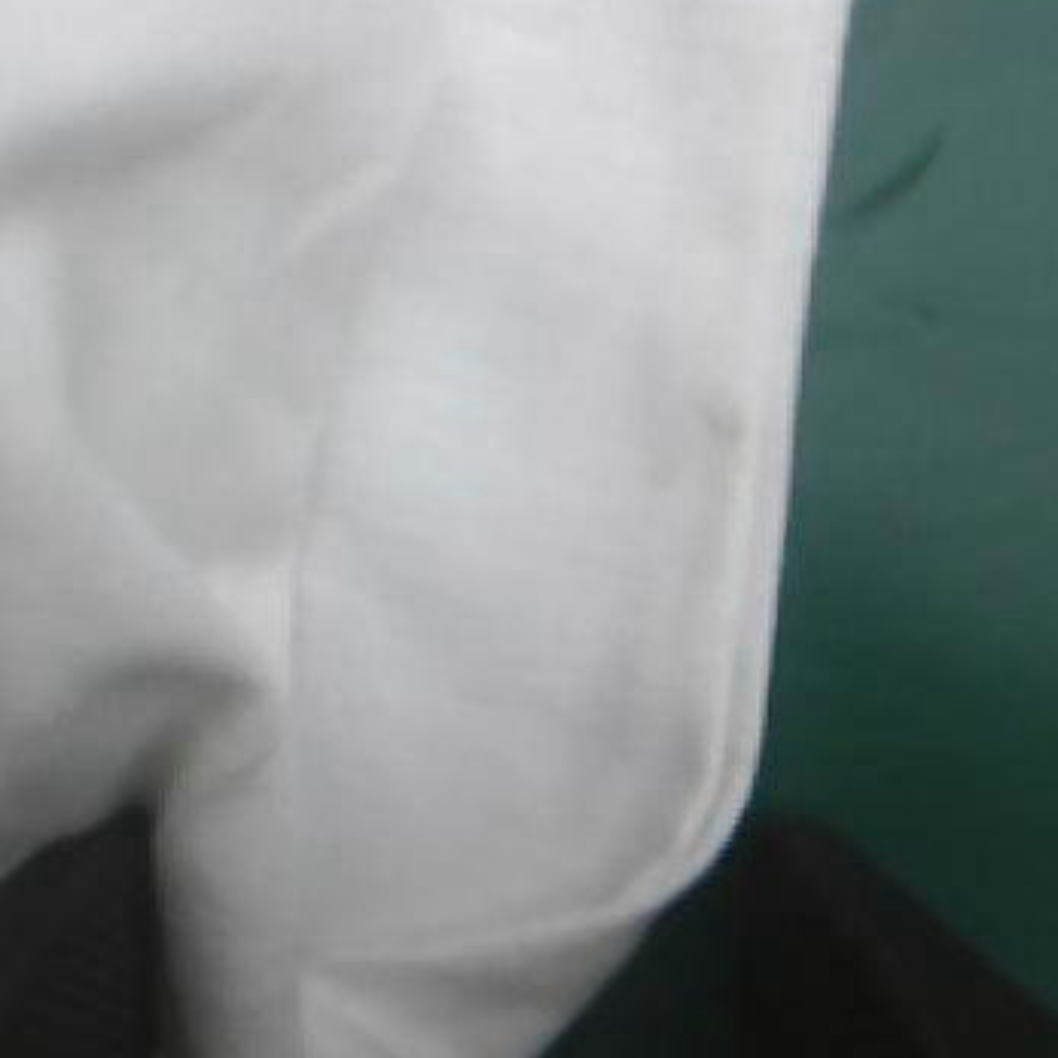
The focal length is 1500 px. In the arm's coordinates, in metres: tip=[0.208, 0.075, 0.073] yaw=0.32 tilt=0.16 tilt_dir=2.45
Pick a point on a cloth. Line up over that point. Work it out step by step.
Cloth: pixel (272, 428)
Where the gripper would land: (452, 919)
Error right in the picture ≈ -0.013 m
Error up in the picture ≈ 0.042 m
Picture right, in the arm's axes = (cos(yaw), sin(yaw)) = (cos(0.32), sin(0.32)) = (0.949, 0.315)
Picture up, in the arm's axes = (-sin(yaw), cos(yaw)) = (-0.315, 0.949)
Move = error right · picture right + error up · picture up = -0.013 · (0.949, 0.315) + 0.042 · (-0.315, 0.949) = (-0.026, 0.036) m
Target = tip + move = (0.208, 0.075) + (-0.026, 0.036) = (0.182, 0.111) m
Distance to move = √((-0.026)² + 0.036²) = 0.044 m
Lined up before moving (within 0.02 m)? 0.044 ≥ 0.02, so no
